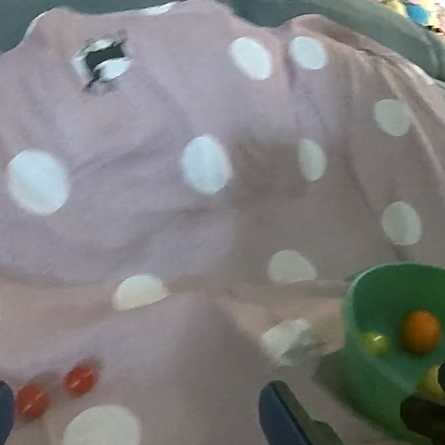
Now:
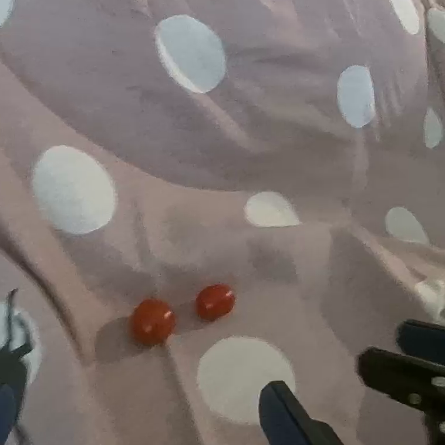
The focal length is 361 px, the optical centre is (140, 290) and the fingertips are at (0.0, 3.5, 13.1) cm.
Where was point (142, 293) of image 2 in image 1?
[23, 381]
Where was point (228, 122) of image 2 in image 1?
[81, 229]
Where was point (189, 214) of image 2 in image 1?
[59, 312]
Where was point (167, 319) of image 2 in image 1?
[39, 399]
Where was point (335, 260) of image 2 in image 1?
[191, 325]
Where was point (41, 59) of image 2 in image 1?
out of view
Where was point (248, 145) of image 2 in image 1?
[106, 242]
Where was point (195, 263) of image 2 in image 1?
[64, 352]
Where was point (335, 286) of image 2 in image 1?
[190, 348]
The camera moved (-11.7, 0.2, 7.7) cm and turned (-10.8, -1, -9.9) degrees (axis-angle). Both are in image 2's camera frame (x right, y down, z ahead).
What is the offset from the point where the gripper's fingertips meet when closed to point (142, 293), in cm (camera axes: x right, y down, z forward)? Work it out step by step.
Same point in image 1: (23, 381)
Lens distortion: too large to triangulate
Estimated depth ≈ 26.8 cm
Right of the camera = (x - centre x) * depth / focal length = (142 - 140) * 26.8 / 361 = 0.1 cm
Down from the camera = (y - centre y) * depth / focal length = (293 - 290) * 26.8 / 361 = 0.2 cm
Offset = (right, down, depth) - fingertips = (0.1, 0.2, 26.8) - (0.0, 3.5, 13.1) = (0.1, -3.3, 13.7) cm
Between the fingers? no
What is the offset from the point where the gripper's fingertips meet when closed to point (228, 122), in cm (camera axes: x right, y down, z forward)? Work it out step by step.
Same point in image 1: (81, 229)
Lens distortion: too large to triangulate
Estimated depth ≈ 29.1 cm
Right of the camera ≈ 7.8 cm
Down from the camera ≈ -15.0 cm
Offset = (right, down, depth) - fingertips = (7.8, -15.0, 29.1) - (0.0, 3.5, 13.1) = (7.8, -18.5, 16.0) cm
Between the fingers? no
